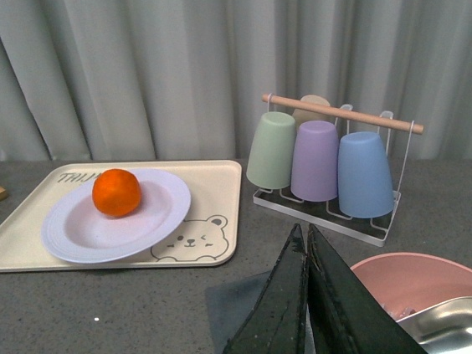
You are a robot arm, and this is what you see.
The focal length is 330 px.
<question>What advance is still needed to bring the fingertips level with the cup rack located at (x=341, y=111) (centimeters)? A rough figure will do. Just the number.</question>
<answer>41</answer>
<question>Identify whether the cup rack located at (x=341, y=111) is left or right of the gripper in the image.</question>
<answer>right</answer>
